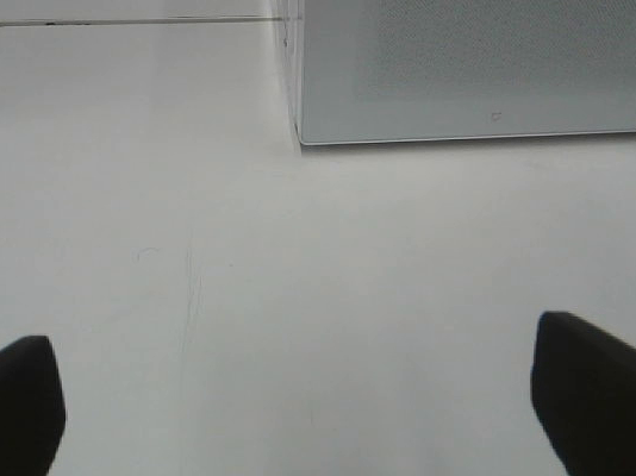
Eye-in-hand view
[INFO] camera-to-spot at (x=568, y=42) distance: 49.0 centimetres
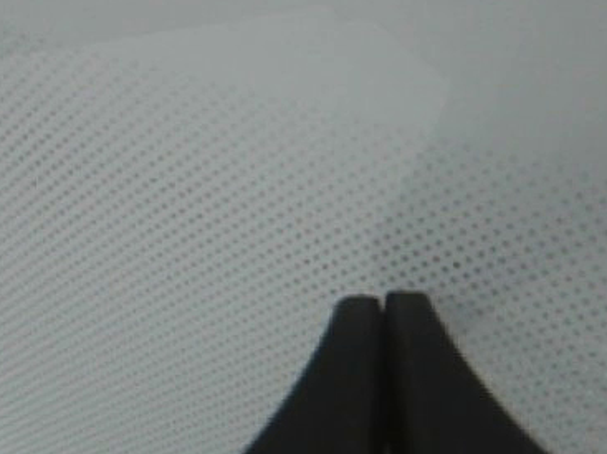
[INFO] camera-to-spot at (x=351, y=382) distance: 9.4 centimetres
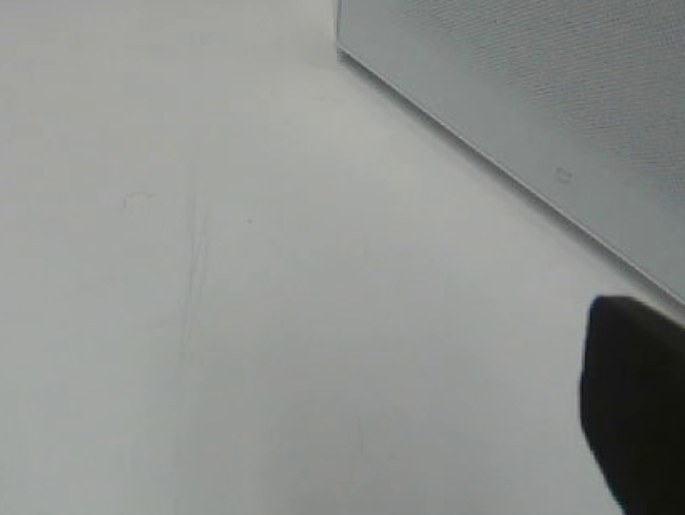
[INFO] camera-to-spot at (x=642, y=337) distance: 10.9 centimetres
